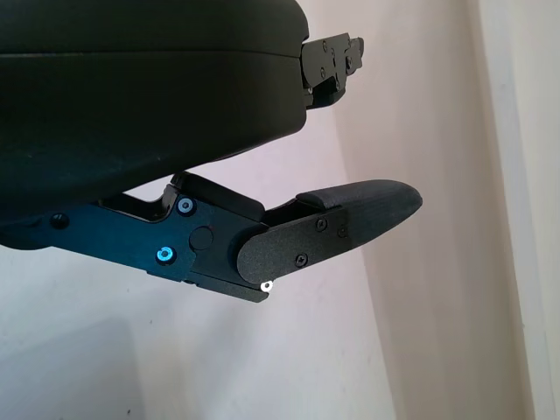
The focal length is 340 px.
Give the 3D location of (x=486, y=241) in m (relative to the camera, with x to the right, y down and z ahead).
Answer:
(0.354, 0.060, 0.583)

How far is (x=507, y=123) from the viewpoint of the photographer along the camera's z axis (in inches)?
19.87

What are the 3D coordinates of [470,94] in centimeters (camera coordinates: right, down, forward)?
(30.7, -18.0, 54.7)

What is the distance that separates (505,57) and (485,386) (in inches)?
22.54

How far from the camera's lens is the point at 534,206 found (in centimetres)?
52.2

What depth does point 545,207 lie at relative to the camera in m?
0.519

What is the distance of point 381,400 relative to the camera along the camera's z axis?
0.518m

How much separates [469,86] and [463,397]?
0.572m

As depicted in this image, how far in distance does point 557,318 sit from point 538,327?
0.048 m

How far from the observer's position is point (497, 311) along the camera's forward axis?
60.0cm

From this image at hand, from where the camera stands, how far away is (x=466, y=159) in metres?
0.567

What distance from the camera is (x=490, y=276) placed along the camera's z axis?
0.592 meters

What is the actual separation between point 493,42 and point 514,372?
0.561 metres

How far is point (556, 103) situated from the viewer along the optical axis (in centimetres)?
49.4

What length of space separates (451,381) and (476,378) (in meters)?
0.044

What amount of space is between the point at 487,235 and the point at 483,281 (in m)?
0.083

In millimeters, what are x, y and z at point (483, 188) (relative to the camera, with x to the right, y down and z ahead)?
(340, -30, 567)

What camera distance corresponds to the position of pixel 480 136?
0.553 meters
